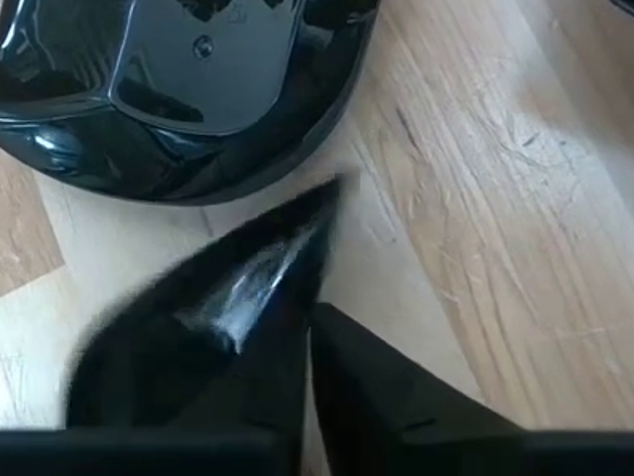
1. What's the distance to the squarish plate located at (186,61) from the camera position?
0.127 meters.
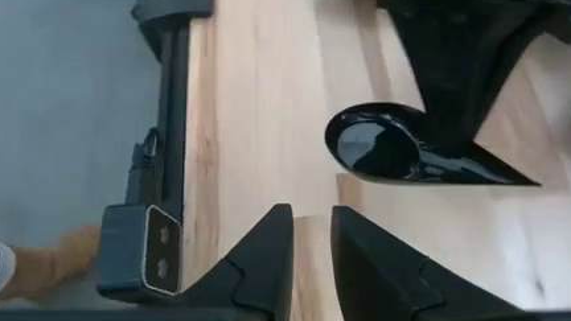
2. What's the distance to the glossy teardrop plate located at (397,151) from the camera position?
0.224 meters.
